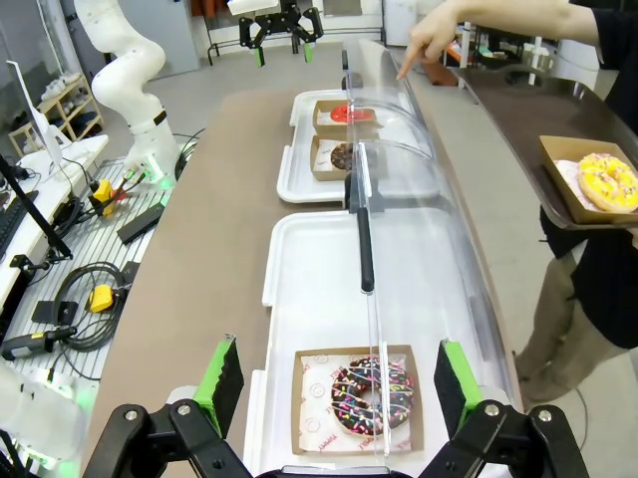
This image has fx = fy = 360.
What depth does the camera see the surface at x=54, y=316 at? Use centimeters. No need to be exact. 68 cm
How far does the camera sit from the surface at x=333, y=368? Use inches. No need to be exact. 17 in
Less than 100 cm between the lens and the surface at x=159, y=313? yes
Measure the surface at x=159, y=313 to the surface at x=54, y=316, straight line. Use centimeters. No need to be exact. 41 cm
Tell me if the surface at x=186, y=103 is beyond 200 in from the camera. no
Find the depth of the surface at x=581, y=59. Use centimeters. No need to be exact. 205 cm
